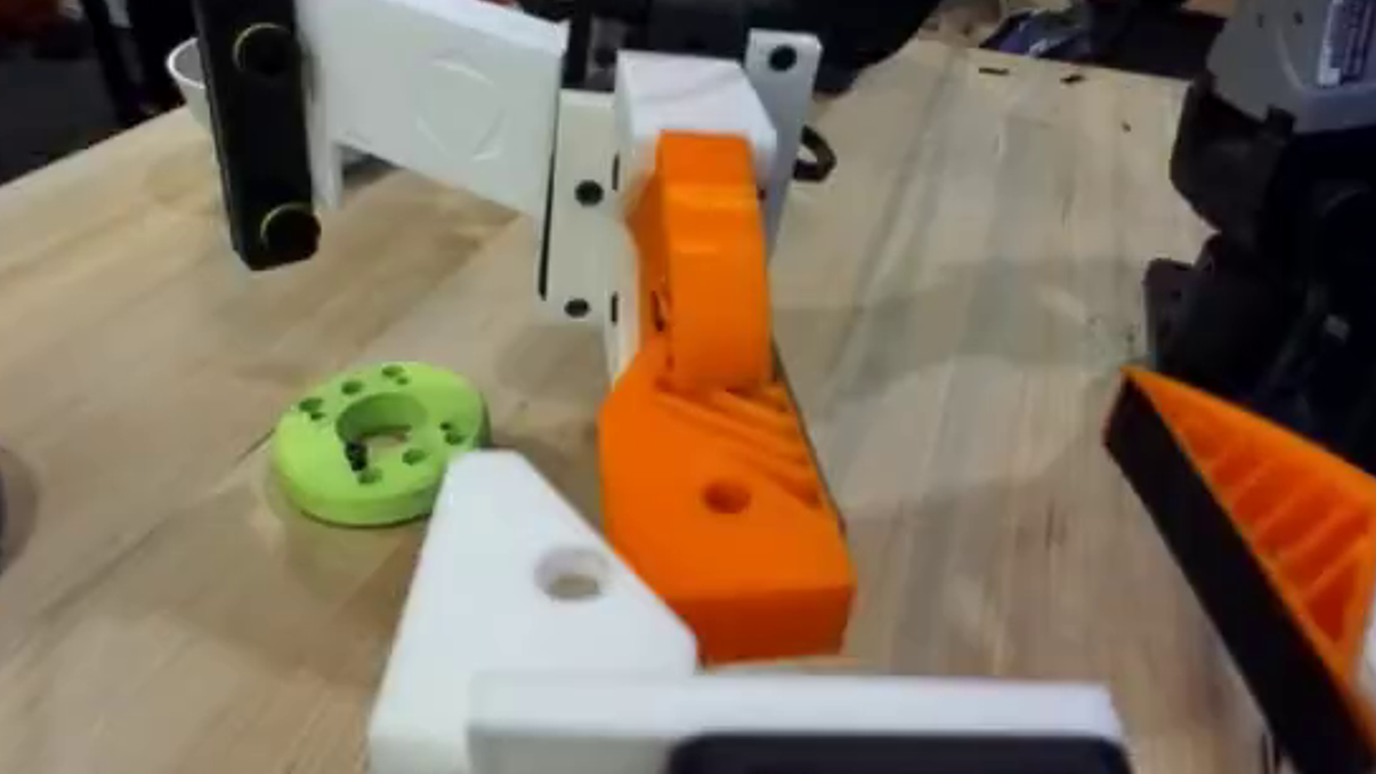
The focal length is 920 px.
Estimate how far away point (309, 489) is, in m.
0.364
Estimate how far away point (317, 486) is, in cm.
36.5
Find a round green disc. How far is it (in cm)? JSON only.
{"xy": [378, 428], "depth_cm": 41.4}
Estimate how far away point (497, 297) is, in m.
0.516
